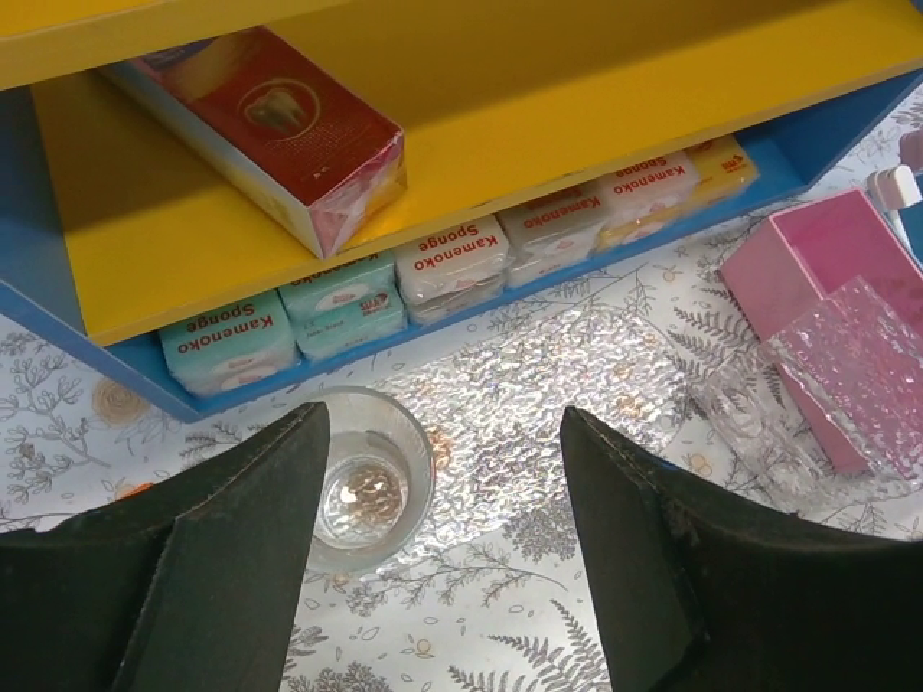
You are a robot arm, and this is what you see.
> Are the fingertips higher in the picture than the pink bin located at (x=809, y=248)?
no
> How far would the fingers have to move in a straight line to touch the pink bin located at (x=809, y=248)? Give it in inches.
14.5 inches
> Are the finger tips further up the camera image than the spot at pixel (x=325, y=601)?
yes
